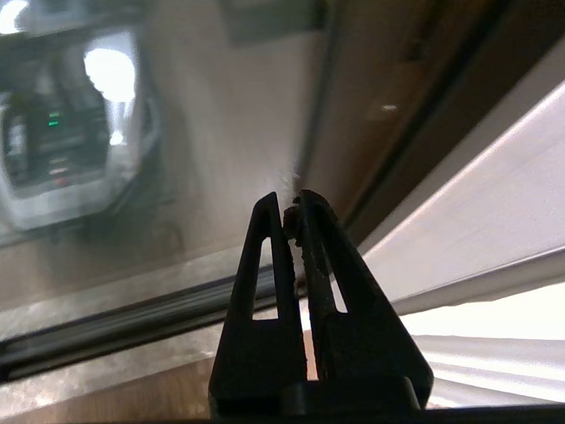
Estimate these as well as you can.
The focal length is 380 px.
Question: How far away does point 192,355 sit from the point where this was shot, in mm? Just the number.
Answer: 1050

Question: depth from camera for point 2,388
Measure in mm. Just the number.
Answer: 974

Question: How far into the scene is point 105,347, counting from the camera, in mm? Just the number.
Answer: 1003

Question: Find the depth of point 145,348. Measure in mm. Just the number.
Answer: 1038

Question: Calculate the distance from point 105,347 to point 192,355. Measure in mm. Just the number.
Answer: 236

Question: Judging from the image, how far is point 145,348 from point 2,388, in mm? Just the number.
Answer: 386

